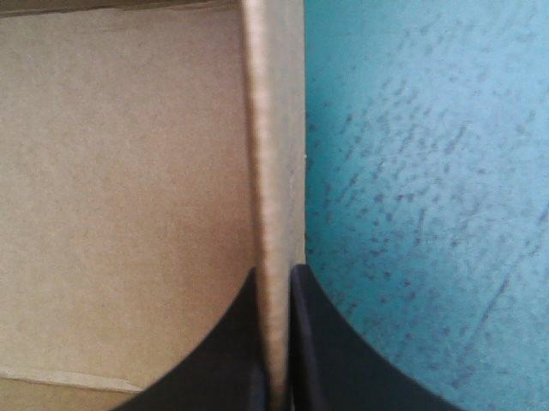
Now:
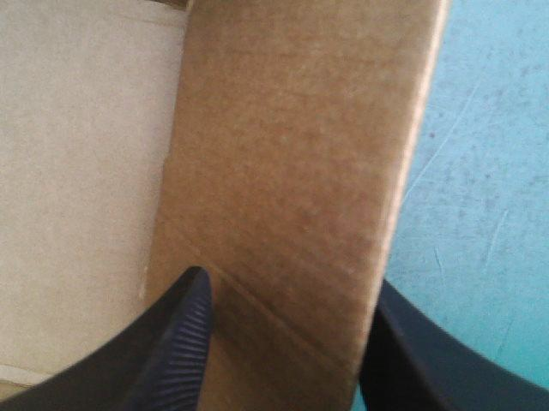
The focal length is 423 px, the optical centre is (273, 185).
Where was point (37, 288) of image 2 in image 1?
hidden
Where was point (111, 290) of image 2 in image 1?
hidden
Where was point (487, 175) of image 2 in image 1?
out of view
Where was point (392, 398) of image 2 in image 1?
on the gripper
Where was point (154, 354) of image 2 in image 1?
on the gripper
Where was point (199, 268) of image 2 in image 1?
on the gripper
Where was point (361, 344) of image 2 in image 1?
on the gripper
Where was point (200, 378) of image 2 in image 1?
on the gripper
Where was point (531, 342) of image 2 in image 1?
out of view
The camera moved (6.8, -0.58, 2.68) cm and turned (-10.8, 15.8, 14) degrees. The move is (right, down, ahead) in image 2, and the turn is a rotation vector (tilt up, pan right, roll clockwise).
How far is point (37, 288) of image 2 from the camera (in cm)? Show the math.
In image 1: hidden, so can't triangulate
Depth by eye ≈ 18.5 cm
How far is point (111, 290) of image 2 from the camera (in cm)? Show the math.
In image 1: hidden, so can't triangulate
Depth by eye ≈ 18.6 cm
